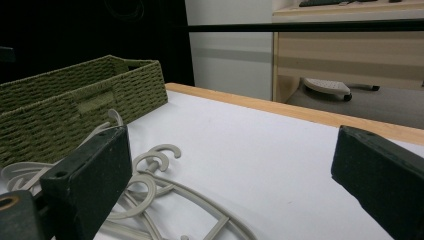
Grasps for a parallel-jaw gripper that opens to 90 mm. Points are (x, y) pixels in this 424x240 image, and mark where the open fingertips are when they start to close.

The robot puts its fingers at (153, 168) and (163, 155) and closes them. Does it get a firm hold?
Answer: Yes

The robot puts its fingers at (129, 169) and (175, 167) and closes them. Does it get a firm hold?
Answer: Yes

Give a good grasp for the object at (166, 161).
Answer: [[131, 168], [174, 163]]

